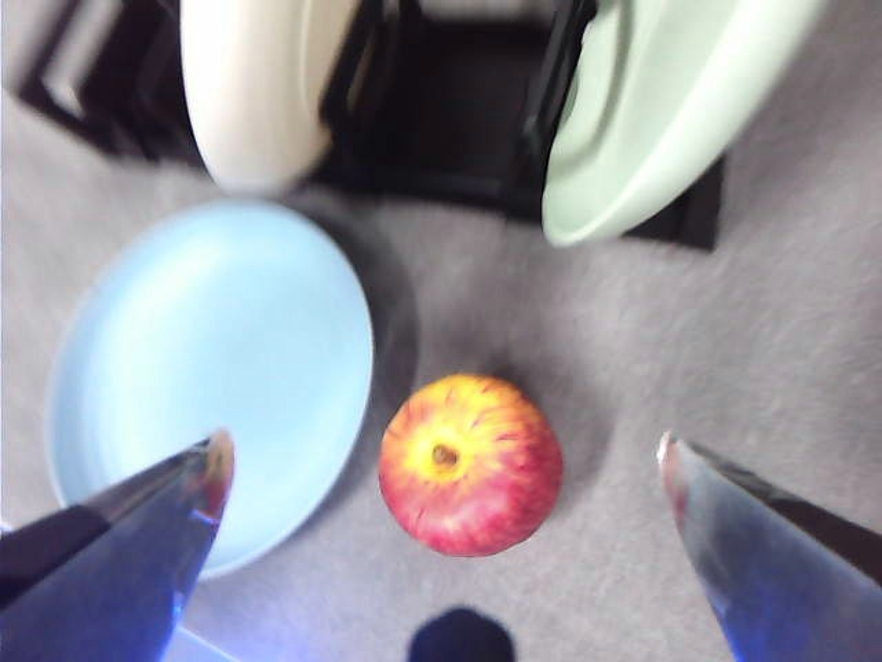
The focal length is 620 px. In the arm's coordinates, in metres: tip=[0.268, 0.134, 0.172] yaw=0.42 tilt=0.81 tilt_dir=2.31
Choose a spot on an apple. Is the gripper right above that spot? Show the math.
Apple: pixel (470, 454)
Going straight down, the gripper lands at: (541, 505)
Offset right in the picture ~ -0.023 m
Offset up in the picture ~ 0.017 m
Picture right, in the arm's axes = (cos(yaw), sin(yaw)) = (cos(0.42), sin(0.42)) = (0.913, 0.408)
Picture up, in the arm's axes = (-sin(yaw), cos(yaw)) = (-0.408, 0.913)
Move = offset right * picture right + offset up * picture up = -0.023 * (0.913, 0.408) + 0.017 * (-0.408, 0.913) = (-0.028, 0.006) m
Target = tip + move = (0.268, 0.134) + (-0.028, 0.006) = (0.240, 0.140) m
Length of the move = sqrt((-0.028)**2 + 0.006**2) = 0.029 m
Lined up (within 0.02 m)? 0.029 >= 0.02, so no
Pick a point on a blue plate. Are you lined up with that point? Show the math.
Blue plate: pixel (228, 323)
Going straight down, the gripper lands at: (541, 505)
Offset right in the picture ~ -0.184 m
Offset up in the picture ~ 0.111 m
Picture right, in the arm's axes = (cos(yaw), sin(yaw)) = (cos(0.42), sin(0.42)) = (0.913, 0.408)
Picture up, in the arm's axes = (-sin(yaw), cos(yaw)) = (-0.408, 0.913)
Move = offset right * picture right + offset up * picture up = -0.184 * (0.913, 0.408) + 0.111 * (-0.408, 0.913) = (-0.213, 0.026) m
Target = tip + move = (0.268, 0.134) + (-0.213, 0.026) = (0.055, 0.160) m
Length of the move = sqrt((-0.213)**2 + 0.026**2) = 0.215 m
Lined up (within 0.02 m)? 0.215 >= 0.02, so no
